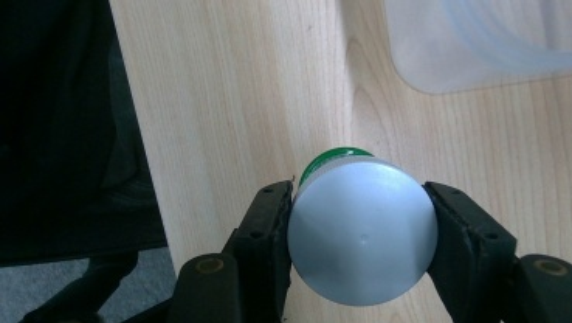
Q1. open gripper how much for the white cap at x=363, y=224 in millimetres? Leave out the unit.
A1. 38

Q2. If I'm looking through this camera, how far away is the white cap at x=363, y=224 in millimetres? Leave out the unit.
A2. 83

